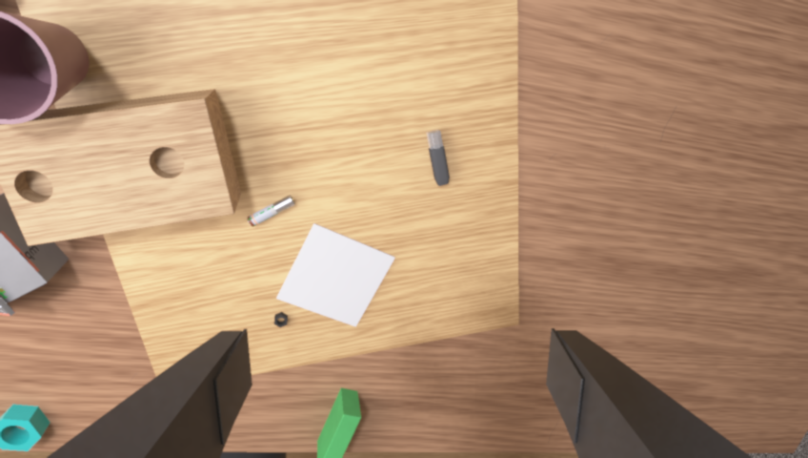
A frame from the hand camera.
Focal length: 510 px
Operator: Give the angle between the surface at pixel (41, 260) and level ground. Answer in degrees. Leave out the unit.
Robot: 90
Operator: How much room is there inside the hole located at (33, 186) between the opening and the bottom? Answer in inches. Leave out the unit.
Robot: 0.7
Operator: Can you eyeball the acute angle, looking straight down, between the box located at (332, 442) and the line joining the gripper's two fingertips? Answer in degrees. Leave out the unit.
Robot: 67
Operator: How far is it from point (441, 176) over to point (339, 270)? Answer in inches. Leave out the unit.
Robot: 5.4
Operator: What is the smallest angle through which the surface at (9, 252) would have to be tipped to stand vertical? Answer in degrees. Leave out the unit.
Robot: 89
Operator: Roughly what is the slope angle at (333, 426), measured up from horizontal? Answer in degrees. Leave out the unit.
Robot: 89
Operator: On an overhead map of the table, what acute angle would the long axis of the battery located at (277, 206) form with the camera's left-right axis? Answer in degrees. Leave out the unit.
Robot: 26
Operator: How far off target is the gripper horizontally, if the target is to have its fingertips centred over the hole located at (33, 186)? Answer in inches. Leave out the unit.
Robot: 9.0
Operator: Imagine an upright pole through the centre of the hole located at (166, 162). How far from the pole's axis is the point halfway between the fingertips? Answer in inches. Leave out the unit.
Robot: 5.2
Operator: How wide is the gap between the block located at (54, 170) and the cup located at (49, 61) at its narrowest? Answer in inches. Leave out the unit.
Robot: 0.3
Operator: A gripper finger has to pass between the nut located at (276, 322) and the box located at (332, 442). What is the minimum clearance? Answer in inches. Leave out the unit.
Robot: 4.1
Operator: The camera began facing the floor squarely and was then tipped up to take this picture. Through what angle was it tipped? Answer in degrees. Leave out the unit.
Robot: 25
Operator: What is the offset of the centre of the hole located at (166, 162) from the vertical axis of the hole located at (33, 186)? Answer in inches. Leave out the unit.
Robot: 3.8
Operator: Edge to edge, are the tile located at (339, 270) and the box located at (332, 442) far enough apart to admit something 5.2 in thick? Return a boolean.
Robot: False
